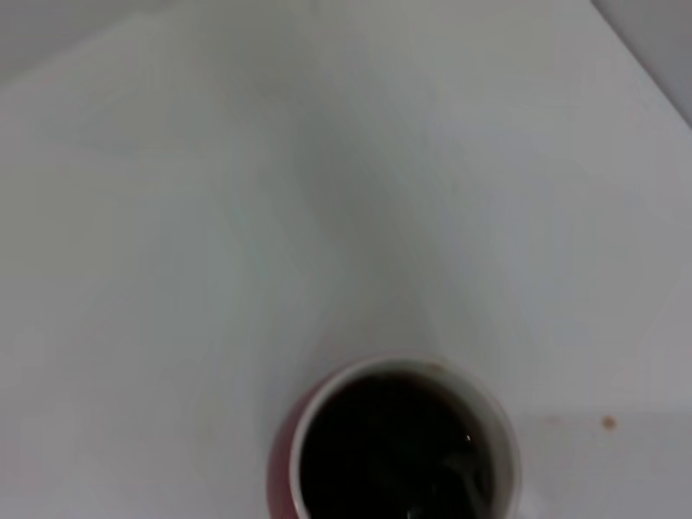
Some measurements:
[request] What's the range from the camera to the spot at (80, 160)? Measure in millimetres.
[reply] About 338 millimetres.
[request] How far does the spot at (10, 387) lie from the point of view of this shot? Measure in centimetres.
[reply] About 29.3 centimetres.
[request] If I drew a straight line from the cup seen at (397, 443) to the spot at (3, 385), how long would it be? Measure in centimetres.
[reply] About 17.7 centimetres.
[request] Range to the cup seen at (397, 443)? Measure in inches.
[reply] About 11.6 inches.
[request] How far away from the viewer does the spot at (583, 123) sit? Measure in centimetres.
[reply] About 39.3 centimetres.
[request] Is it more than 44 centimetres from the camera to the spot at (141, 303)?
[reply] No.
